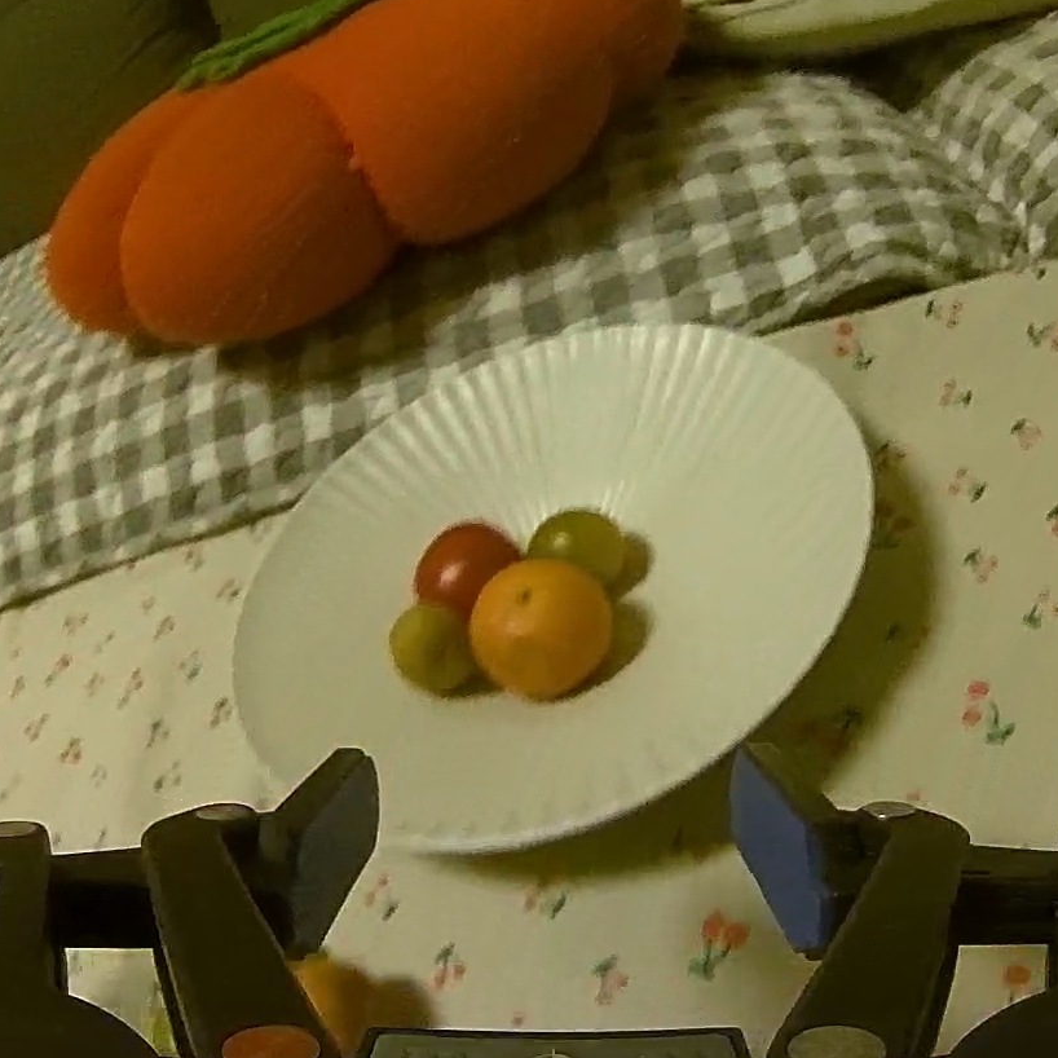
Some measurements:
- Is a finger opening of 8 cm too small for the orange fruit at (543,613)? Return a boolean.
- False
- Pretend the robot grabs the red tomato at (464,555) and brings it to the white ribbed plate at (717,450). Does the gripper carry it left or right in the frame?
- Right
- Which way must the orange fruit at (543,613) move to reach the white ribbed plate at (717,450), left or right?
- Right
- which way does the white ribbed plate at (717,450) move in the image to get to the orange fruit at (543,613), up or down?
- Down
